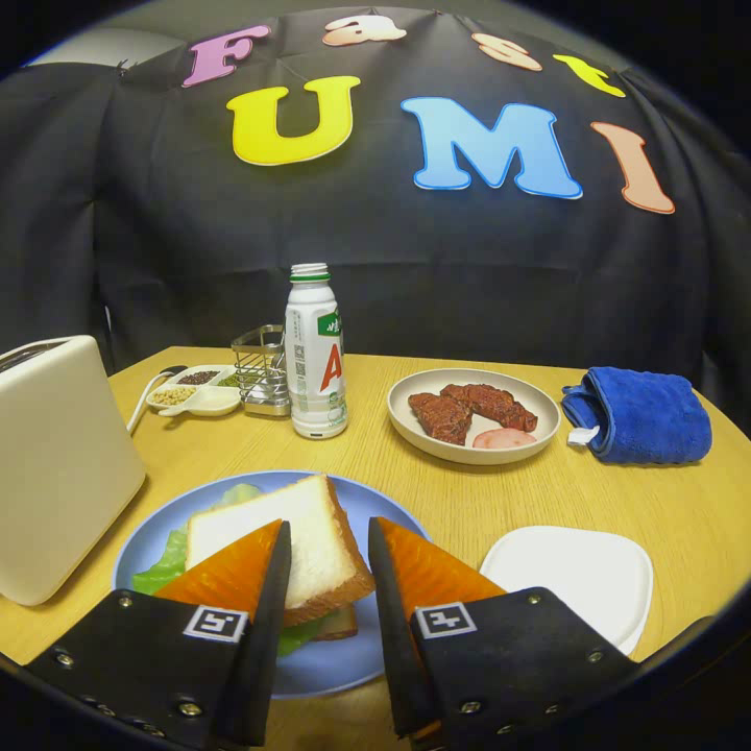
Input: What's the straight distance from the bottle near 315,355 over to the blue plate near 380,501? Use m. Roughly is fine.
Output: Around 0.18 m.
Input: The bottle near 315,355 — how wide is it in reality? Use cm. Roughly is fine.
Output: Around 6 cm across.
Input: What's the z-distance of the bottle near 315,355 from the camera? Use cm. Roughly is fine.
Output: Estimated at 34 cm.
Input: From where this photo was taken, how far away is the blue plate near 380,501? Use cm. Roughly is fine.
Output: I'd say 24 cm.
